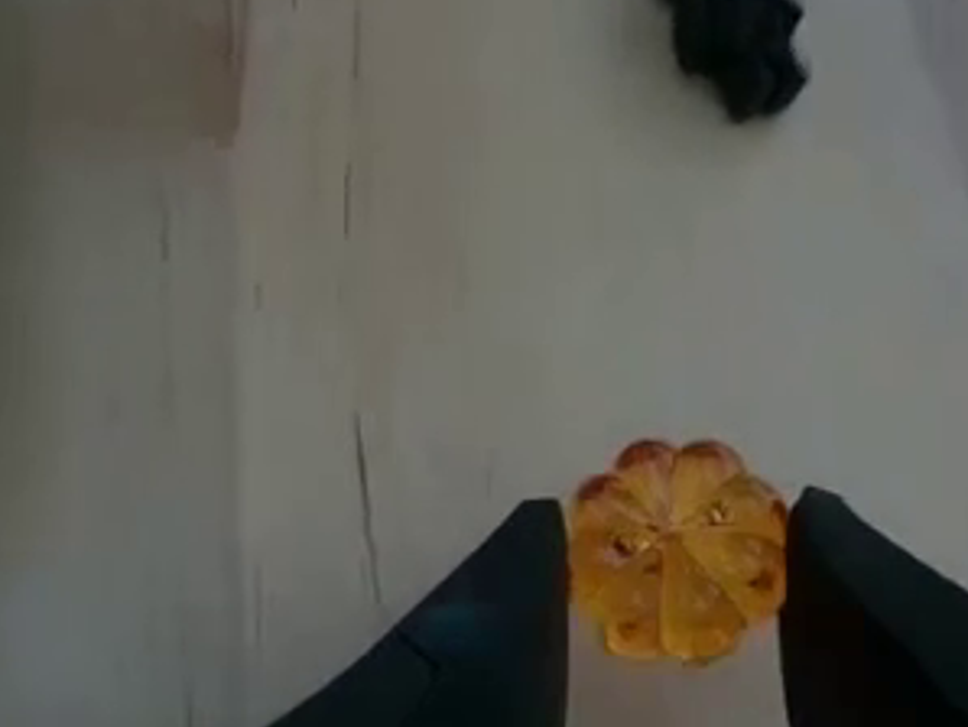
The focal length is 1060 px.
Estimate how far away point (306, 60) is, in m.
0.146
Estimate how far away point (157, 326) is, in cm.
12.5
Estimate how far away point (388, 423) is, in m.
0.127
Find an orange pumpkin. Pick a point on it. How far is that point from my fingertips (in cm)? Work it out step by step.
Where the fingertips would meet: at (665, 543), depth ≈ 10.9 cm
Orange pumpkin: at (677, 517), depth ≈ 9.9 cm
Ahead = object depth − fingertip depth = 9.9 − 10.9 = -1.0 cm
Right of the fingertips ≈ 0.0 cm
Down from the fingertips ≈ -0.4 cm
Straight-line distance = √(ahead² + right² + down²) = √((-1.0)² + 0.0² + (-0.4)²) = 1.1 cm
